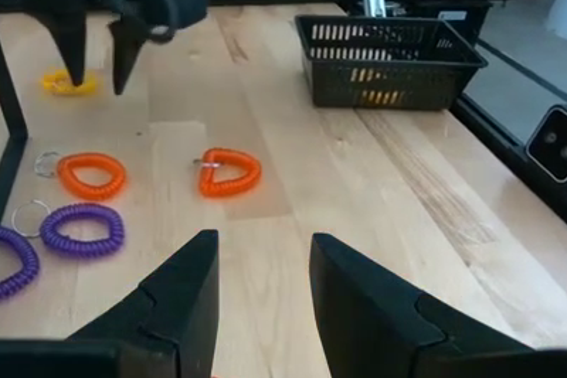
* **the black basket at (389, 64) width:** 0.15 meters.
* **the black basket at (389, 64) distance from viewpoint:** 0.39 meters.
